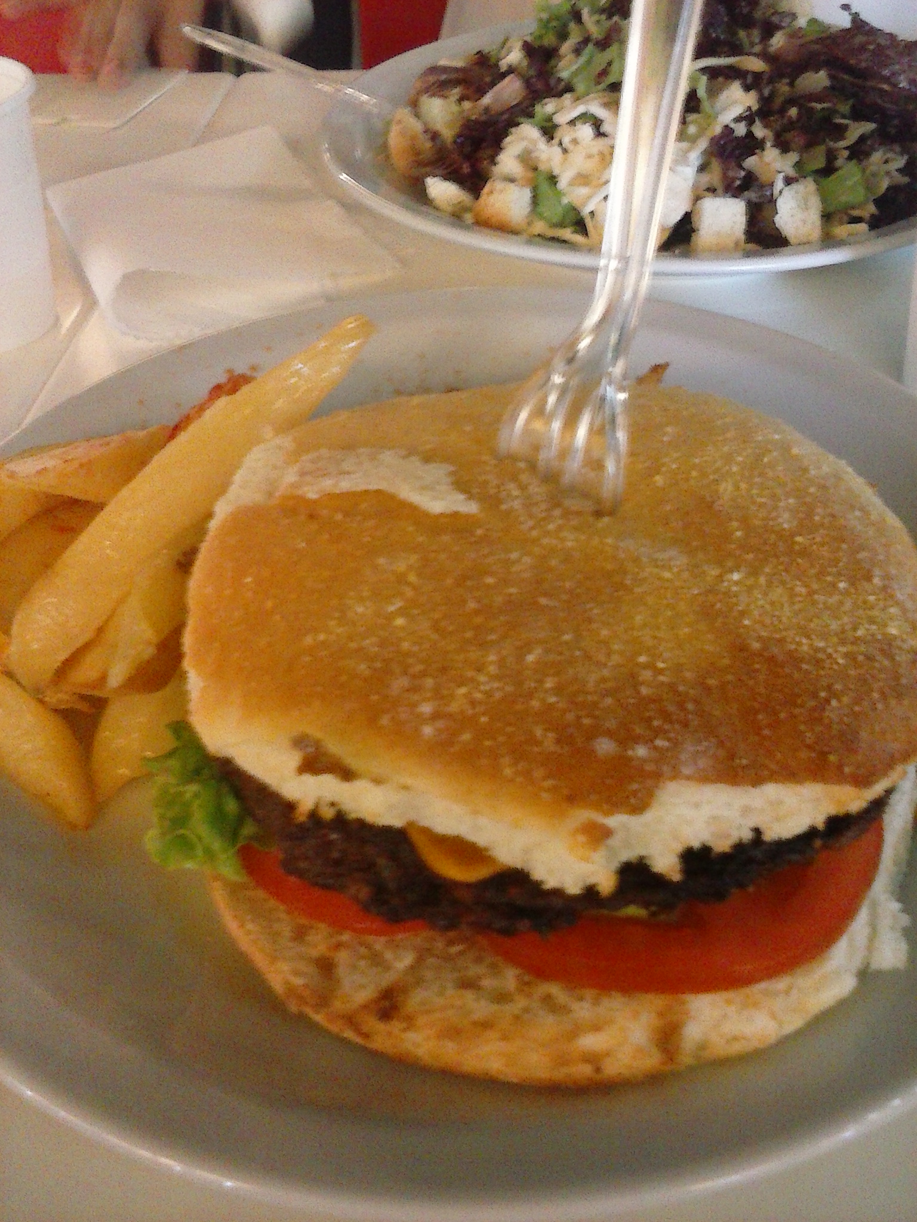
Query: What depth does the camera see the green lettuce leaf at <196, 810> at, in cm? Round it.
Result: 25 centimeters.
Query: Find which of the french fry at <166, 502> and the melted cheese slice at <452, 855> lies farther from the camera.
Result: The french fry.
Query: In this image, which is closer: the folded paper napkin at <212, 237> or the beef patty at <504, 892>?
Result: The beef patty.
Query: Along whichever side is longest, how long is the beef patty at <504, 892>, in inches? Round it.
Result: 4 inches.
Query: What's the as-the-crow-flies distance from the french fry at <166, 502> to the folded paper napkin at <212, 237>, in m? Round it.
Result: 0.18 meters.
